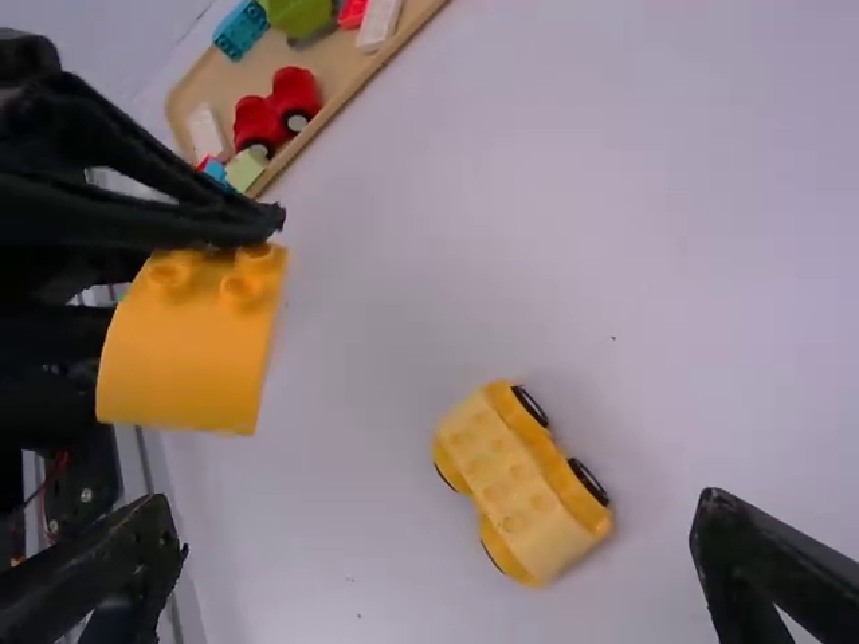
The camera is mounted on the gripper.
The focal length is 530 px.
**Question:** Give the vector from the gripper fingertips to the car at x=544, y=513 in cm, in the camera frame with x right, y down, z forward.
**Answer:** (5.0, 4.8, 14.0)

